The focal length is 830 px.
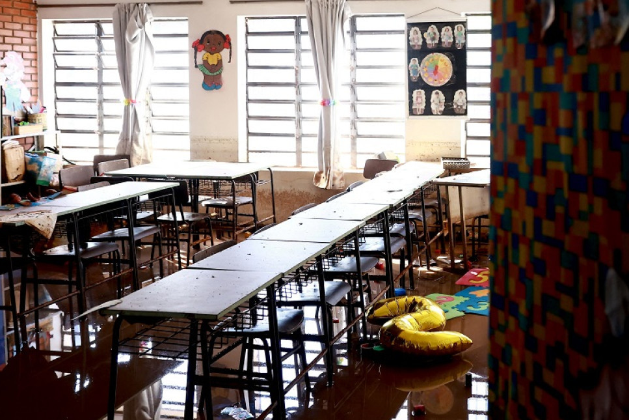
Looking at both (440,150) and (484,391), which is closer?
(484,391)

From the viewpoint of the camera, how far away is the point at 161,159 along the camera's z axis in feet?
34.2

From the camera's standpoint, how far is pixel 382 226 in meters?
6.18

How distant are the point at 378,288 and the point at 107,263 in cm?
261

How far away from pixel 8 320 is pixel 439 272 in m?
3.69

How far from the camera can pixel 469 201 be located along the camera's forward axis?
8.28 m

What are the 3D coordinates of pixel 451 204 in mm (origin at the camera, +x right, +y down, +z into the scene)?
(1403, -60, 8471)

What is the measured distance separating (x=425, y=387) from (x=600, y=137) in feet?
14.2

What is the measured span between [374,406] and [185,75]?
673 cm

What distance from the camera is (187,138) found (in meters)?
10.5

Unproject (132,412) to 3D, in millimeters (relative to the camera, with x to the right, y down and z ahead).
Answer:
(-945, 1051, 4344)

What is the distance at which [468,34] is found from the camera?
9127 mm

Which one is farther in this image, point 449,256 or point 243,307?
point 449,256

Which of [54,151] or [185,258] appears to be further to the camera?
[54,151]

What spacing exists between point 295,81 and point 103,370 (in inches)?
219

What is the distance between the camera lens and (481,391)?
4671 mm

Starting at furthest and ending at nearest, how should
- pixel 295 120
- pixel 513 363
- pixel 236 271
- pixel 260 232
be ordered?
1. pixel 295 120
2. pixel 260 232
3. pixel 236 271
4. pixel 513 363

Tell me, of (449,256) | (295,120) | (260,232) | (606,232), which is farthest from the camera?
(295,120)

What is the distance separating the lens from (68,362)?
5.22m

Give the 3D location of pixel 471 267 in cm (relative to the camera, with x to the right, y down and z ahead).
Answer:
(148, 54, 776)

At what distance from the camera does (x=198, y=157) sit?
10136mm

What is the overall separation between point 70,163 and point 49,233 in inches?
204

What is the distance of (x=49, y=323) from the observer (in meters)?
6.10
